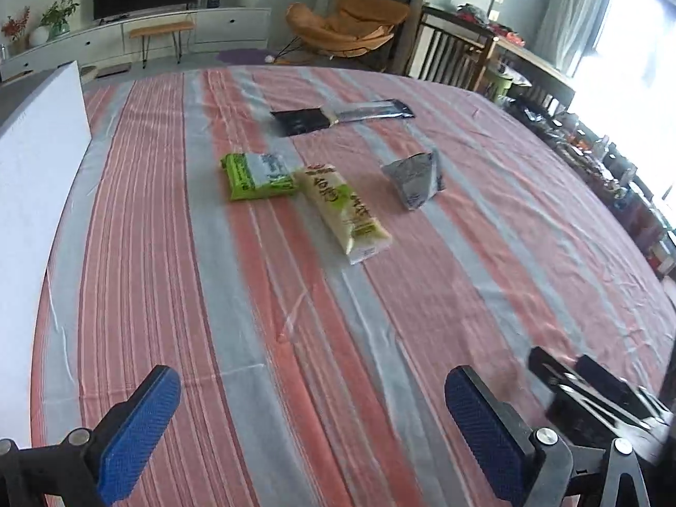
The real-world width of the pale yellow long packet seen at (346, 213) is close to 0.033 m.
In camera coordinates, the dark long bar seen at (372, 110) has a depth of 0.363 m.
